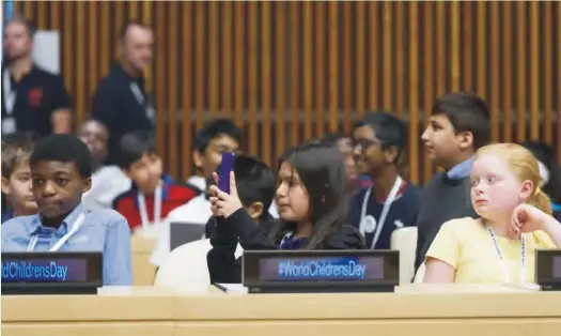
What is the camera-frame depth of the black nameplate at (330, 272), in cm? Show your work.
Edges: (242, 271), (399, 271)
True size parallel to the image plane: about 34.6 cm
Size in pixels = 399 - 242 = 157 px
Focal length: about 2080 px
Depth = focal length * true size / size in pixels = 2080 * 34.6 / 157 = 458.4 cm
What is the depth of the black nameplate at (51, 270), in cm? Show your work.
Edges: (1, 273), (102, 273)
True size parallel to the image plane: about 22.1 cm
Size in pixels = 102 - 1 = 101 px
Depth = focal length * true size / size in pixels = 2080 * 22.1 / 101 = 455.1 cm
